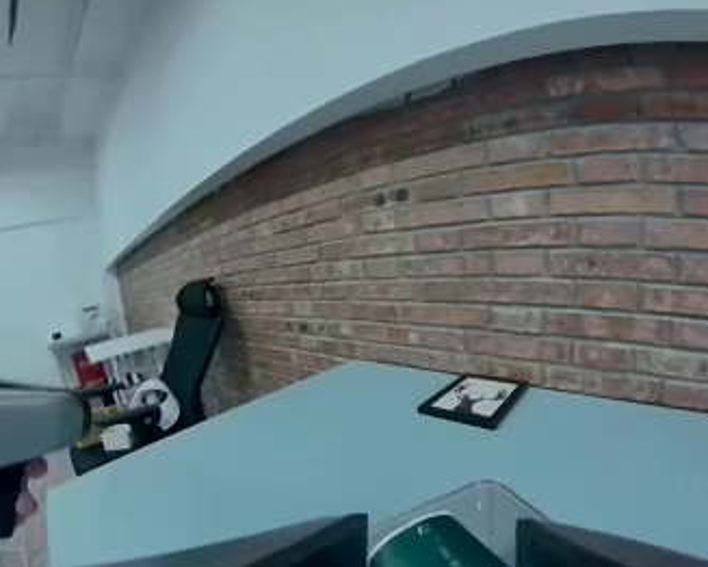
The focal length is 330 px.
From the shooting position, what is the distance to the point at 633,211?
0.445 metres

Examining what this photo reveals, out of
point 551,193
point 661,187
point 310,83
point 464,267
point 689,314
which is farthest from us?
point 310,83

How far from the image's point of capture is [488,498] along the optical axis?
0.209 m

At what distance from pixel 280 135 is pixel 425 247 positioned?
0.529 m

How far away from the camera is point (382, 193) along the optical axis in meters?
0.846

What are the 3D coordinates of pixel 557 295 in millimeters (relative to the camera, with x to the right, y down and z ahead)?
(384, 8, 550)

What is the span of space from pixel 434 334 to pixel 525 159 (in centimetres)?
43.7

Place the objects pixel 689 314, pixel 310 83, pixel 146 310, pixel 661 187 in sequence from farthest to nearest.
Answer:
pixel 146 310 → pixel 310 83 → pixel 661 187 → pixel 689 314

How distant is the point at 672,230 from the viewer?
39.6 centimetres

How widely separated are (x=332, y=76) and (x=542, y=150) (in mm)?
493

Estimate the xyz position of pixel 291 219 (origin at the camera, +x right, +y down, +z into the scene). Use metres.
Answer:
(-0.207, -0.211, 1.129)

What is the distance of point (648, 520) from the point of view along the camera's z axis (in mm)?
193

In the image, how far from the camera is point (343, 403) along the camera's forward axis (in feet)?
2.149

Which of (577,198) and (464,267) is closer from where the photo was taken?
(577,198)

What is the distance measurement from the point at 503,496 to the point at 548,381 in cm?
46.3

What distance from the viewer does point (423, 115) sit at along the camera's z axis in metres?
0.742

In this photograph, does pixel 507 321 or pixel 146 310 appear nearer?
pixel 507 321

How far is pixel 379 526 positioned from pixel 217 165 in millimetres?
1254

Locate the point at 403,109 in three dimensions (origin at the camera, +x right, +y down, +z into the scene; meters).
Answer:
(0.103, -0.424, 0.779)

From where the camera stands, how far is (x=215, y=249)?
5.209 ft

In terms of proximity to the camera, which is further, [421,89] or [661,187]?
[421,89]

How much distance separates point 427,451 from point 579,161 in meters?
0.576

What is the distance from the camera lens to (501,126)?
0.613 metres
